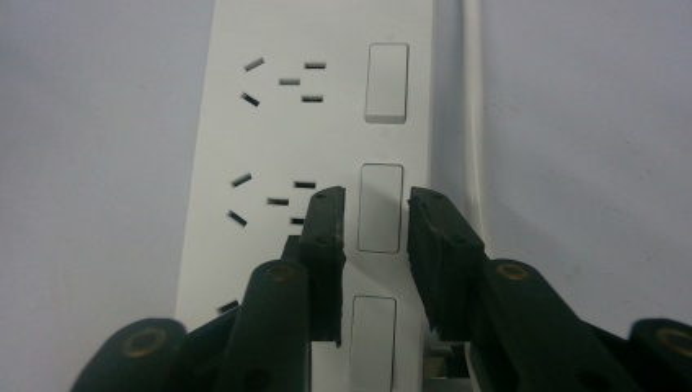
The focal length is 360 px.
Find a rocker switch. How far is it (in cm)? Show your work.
Location: (381, 206)
Edge pixels: (378, 252), (382, 164)
Span in the image = sqrt((382 - 378)^2 + (252 - 164)^2) = 88 px
True span ≈ 2.9 cm
Distance from the camera = focal length * true span / span in the image = 360 * 2.9 / 88 = 11.9 cm
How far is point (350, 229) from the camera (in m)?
0.119
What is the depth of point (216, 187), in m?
0.129
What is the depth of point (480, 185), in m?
0.119
